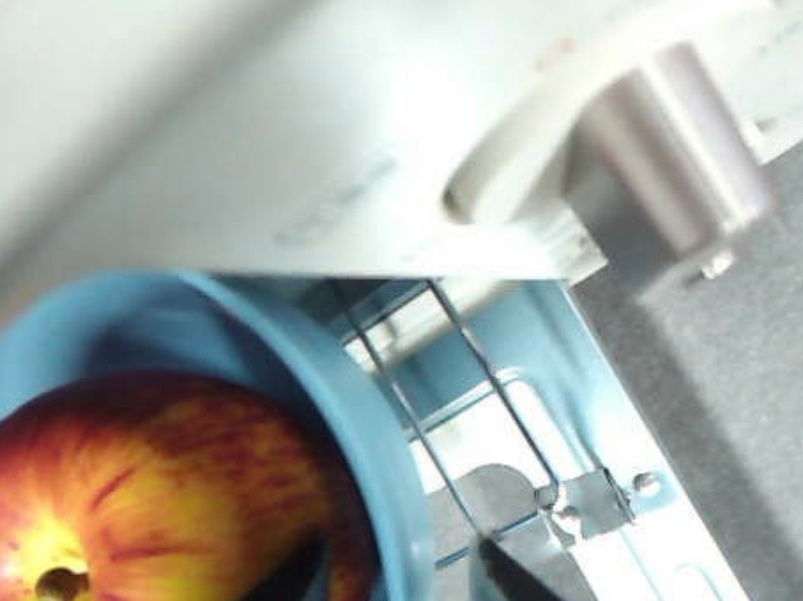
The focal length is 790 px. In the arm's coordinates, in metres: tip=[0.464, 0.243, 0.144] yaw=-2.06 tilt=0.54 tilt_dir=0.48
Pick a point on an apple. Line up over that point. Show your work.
Apple: pixel (126, 504)
Spot straight below the gripper: (404, 557)
Error right in the image ≈ -0.034 m
Error up in the image ≈ 0.010 m
Image right, in the arm's axes = (cos(yaw), sin(yaw)) = (cos(-2.06), sin(-2.06)) = (-0.470, -0.883)
Image up, in the arm's axes = (-sin(yaw), cos(yaw)) = (0.883, -0.470)
Move = error right × image right + error up × image up = -0.034 × (-0.470, -0.883) + 0.010 × (0.883, -0.470) = (0.025, 0.025) m
Goal = tip + move = (0.464, 0.243) + (0.025, 0.025) = (0.489, 0.268) m
Distance to move = √(0.025² + 0.025²) = 0.035 m
Lined up to begin with (within 0.02 m)? 0.035 ≥ 0.02, so no
